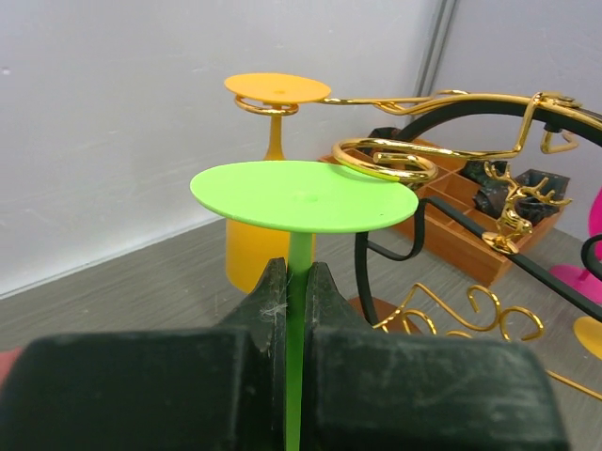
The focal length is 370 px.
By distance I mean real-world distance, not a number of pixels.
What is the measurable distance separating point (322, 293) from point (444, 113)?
19.1cm

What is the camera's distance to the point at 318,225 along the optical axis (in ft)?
0.330

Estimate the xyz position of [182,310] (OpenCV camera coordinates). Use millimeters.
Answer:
(-136, 96, 421)

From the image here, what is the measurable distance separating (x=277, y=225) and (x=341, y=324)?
32mm

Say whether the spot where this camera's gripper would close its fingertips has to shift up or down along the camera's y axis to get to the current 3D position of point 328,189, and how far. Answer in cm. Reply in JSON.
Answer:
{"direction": "up", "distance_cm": 3.0}

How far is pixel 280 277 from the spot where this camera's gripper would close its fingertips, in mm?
28

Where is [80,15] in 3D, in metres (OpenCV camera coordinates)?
(-0.217, -0.208, 0.359)

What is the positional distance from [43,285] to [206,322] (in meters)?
0.204

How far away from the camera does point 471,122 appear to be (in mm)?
745

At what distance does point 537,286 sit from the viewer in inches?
20.02

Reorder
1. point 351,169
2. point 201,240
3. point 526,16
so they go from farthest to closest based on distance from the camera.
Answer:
point 526,16
point 201,240
point 351,169

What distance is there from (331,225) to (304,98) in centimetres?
16.5

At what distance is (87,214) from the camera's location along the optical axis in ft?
1.508

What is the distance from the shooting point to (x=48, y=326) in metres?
0.389

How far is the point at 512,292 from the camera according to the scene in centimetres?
49.3

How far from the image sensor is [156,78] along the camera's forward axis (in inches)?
17.12

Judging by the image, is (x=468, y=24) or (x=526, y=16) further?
(x=468, y=24)

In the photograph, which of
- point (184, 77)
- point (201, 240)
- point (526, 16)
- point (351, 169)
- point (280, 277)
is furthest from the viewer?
point (526, 16)

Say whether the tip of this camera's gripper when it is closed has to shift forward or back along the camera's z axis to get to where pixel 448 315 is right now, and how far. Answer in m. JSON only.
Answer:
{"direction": "forward", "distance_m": 0.301}

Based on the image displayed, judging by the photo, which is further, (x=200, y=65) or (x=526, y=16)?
(x=526, y=16)

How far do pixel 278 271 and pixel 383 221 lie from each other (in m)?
0.044

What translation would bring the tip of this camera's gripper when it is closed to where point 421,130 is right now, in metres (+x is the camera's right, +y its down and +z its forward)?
(0.090, -0.088, 0.118)

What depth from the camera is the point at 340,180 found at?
0.138 m

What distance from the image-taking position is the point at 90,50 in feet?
1.240

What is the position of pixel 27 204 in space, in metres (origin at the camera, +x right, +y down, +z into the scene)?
(-0.307, -0.025, 0.409)

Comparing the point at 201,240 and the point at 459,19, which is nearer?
the point at 201,240

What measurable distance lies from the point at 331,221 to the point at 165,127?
0.429 metres
